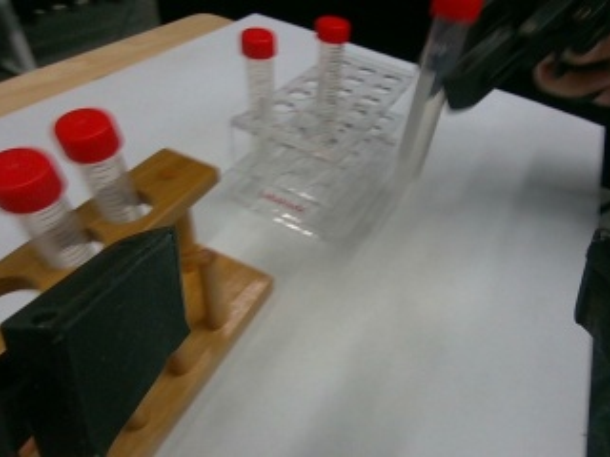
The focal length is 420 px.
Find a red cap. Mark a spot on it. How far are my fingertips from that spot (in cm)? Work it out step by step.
Where the fingertips would meet: at (376, 256), depth ≈ 11.4 cm
Red cap: at (20, 178), depth ≈ 12.5 cm
Forward = object depth − fingertip depth = 12.5 − 11.4 = 1.1 cm
Right of the fingertips ≈ -10.8 cm
Down from the fingertips ≈ -2.3 cm
Straight-line distance = √(forward² + right² + down²) = √(1.1² + (-10.8)² + (-2.3)²) = 11.1 cm
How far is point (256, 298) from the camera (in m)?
0.24
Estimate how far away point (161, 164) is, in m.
0.21
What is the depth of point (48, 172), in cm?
13.0
